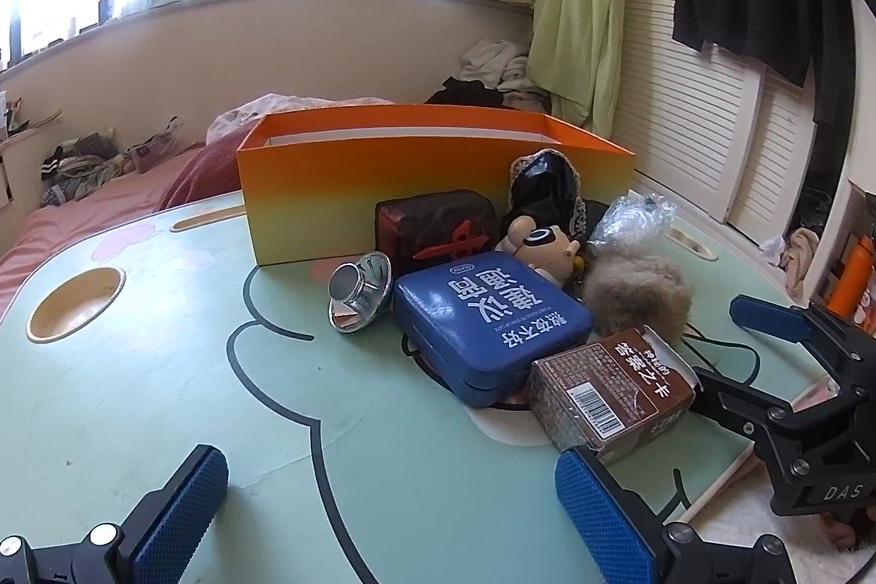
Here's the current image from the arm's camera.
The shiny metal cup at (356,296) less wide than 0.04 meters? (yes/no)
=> Yes.
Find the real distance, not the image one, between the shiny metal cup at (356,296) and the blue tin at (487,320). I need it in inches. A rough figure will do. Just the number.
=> 2
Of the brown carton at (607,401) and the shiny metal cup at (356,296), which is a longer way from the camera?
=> shiny metal cup
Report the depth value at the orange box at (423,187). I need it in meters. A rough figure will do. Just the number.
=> 0.19
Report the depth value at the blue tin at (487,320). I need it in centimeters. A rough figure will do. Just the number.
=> 14
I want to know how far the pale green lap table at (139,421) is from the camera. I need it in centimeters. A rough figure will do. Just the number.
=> 13
